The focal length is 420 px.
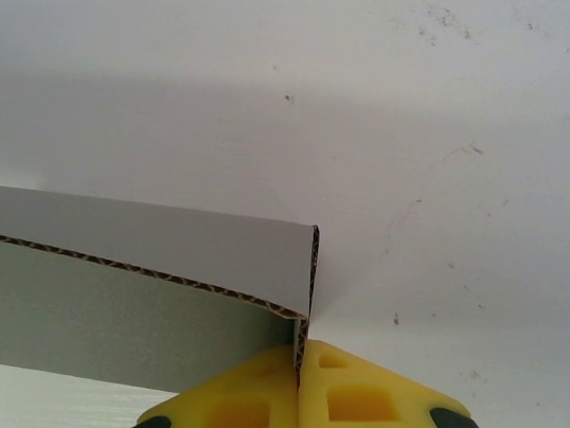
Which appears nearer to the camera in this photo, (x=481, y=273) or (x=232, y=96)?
(x=481, y=273)

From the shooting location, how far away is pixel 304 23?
0.234m

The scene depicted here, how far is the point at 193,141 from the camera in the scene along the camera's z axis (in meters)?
0.219

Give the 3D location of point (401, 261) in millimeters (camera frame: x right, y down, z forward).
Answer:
(55, 22, 198)

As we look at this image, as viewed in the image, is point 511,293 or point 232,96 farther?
point 232,96

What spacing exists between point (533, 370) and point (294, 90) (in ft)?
0.581

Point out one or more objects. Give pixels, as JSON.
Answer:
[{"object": "end panel", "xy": [313, 273]}]

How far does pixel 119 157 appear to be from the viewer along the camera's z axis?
0.219 m

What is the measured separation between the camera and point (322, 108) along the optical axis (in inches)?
8.66

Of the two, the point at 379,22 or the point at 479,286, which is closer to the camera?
the point at 479,286

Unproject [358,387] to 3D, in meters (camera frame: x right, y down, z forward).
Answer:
(0.013, 0.030, 0.072)

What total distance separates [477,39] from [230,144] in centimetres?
14.8

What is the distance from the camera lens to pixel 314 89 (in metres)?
0.223

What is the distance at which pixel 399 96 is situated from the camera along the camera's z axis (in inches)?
8.64

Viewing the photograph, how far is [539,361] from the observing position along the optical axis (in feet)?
0.600

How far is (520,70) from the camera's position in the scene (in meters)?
0.219

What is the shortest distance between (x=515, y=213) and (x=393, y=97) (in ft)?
0.277

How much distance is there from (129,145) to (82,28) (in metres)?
0.085
